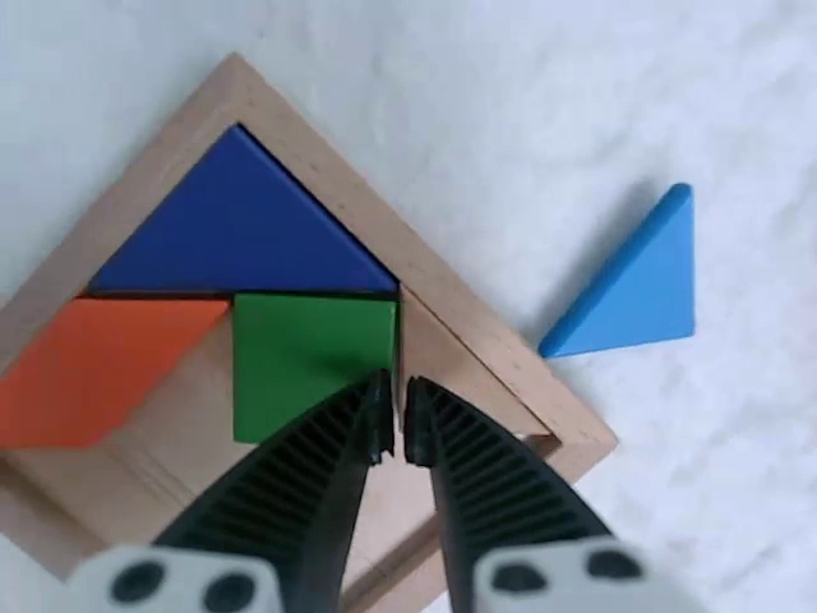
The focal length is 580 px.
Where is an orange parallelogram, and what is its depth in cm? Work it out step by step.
Pixel: (96, 364)
Opposite edges: (55, 316), (141, 402)
Size in the image = √((141 − 55)² + (402 − 316)²) = 122 px
Real size ≈ 2.6 cm
Distance = focal length × real size / size in the image = 580 × 2.6 / 122 = 12.4 cm
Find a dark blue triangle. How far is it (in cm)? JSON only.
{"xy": [244, 224], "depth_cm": 12.4}
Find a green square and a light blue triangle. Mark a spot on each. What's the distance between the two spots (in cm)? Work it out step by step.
Green square: at (313, 359), depth ≈ 13.0 cm
Light blue triangle: at (638, 287), depth ≈ 13.1 cm
Difference across the image ≈ 7.5 cm
Depth difference = 13.1 − 13.0 = 0.1 cm
Total distance = √(difference across the image² + depth difference²) = √(7.5² + 0.1²) = 7.5 cm
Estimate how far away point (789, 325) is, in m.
0.15
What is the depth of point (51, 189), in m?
0.14
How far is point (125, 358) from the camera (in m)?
0.13
